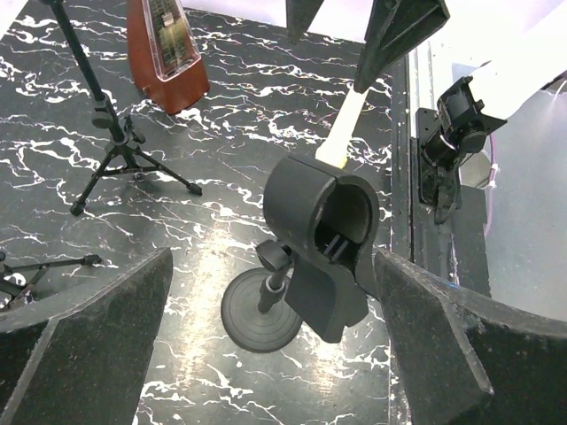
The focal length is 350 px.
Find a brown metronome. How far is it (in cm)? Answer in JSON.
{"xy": [164, 57], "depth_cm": 50.7}
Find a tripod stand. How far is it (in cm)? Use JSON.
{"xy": [127, 139], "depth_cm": 44.5}
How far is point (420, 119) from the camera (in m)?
0.632
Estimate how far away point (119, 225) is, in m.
0.488
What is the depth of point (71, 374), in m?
0.077
